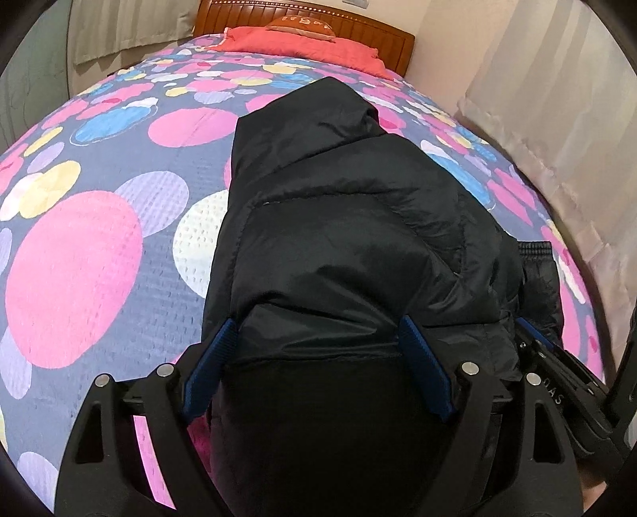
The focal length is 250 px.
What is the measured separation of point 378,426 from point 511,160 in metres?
0.847

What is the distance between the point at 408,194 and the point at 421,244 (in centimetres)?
3.0

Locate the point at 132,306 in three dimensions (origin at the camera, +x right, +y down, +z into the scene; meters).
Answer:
(-0.121, 0.032, 0.125)

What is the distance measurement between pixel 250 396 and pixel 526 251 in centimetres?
24.5

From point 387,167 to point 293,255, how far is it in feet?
0.234

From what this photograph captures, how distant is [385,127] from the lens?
40.5cm

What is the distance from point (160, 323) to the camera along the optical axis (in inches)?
4.94

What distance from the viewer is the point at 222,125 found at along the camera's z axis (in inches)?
10.98

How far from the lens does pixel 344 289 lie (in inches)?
4.08

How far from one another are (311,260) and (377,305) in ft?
0.120

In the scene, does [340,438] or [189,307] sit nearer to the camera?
[340,438]

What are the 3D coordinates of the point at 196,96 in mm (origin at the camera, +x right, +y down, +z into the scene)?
(-226, -297, 340)

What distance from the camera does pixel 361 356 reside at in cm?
10.0

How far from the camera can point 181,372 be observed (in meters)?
0.067

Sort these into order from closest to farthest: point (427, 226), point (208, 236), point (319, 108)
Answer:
point (427, 226)
point (319, 108)
point (208, 236)

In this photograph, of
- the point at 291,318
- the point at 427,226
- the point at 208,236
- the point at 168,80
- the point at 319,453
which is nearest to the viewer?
the point at 319,453

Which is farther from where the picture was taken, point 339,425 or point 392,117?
point 392,117

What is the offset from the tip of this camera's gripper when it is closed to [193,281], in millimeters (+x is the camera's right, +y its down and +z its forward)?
(-83, -19, 19)

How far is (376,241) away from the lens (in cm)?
10.9

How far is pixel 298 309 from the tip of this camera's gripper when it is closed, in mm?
33

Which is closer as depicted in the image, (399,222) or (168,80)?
(399,222)

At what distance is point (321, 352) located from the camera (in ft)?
0.315

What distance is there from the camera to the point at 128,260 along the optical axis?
14.1cm

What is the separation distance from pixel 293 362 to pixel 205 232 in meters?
0.127

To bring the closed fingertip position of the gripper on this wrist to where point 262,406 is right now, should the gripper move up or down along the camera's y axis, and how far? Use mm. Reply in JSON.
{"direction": "down", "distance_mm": 25}

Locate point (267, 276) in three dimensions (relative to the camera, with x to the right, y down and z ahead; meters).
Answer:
(-0.022, 0.008, 0.105)

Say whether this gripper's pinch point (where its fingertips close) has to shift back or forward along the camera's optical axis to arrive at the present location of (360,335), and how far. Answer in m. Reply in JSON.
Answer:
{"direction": "back", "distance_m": 0.031}
